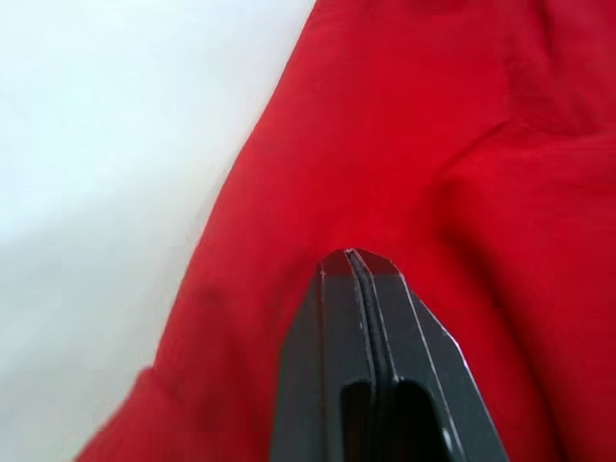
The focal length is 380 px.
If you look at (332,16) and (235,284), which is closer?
(235,284)

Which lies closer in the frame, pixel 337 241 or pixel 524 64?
pixel 337 241

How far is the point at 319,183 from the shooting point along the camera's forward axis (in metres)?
0.102

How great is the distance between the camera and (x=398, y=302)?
0.067 meters

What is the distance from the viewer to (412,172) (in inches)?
4.31

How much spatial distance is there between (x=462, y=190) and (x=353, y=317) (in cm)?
5.8

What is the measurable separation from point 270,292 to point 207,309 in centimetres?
1.4

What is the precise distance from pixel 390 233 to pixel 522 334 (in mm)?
38

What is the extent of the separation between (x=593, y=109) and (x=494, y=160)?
4.5cm

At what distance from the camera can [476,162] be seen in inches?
4.32

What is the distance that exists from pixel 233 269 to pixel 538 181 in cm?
8.7

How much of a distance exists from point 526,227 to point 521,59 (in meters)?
0.077

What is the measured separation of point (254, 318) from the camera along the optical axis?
7.9cm

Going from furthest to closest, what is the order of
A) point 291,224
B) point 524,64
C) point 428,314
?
point 524,64 → point 291,224 → point 428,314

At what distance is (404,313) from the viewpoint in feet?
0.215

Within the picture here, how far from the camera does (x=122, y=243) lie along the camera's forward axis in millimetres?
120

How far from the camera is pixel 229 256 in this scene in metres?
0.087

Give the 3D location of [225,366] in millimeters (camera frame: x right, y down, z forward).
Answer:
(-16, 27, 75)

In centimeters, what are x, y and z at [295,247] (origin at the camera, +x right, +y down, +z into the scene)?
(-0.3, 0.4, 9.1)

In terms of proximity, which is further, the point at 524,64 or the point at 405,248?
the point at 524,64

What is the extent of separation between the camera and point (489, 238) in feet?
0.303

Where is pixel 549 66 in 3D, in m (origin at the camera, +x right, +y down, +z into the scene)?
(0.086, -0.058, 0.134)

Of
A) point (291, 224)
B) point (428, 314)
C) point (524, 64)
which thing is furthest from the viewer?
point (524, 64)
